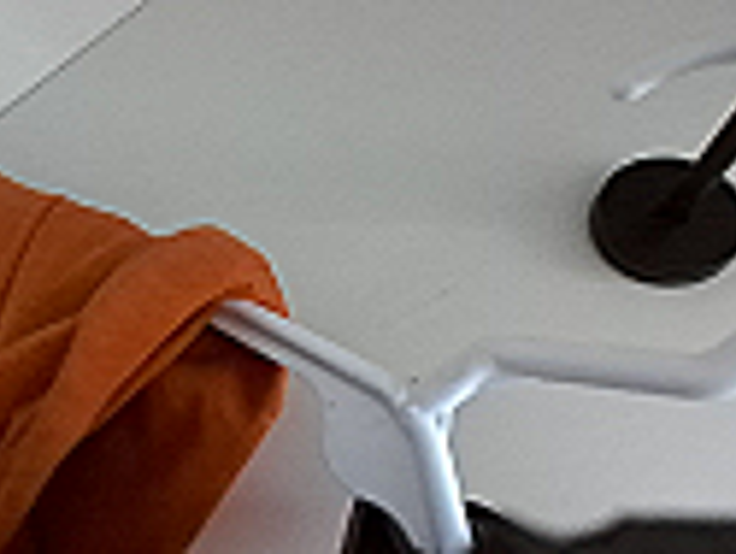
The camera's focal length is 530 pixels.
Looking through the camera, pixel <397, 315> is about 7.0 inches away.
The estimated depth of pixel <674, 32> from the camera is 8.2 inches.
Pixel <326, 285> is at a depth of 7.2 inches.
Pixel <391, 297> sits 7.1 inches from the camera.
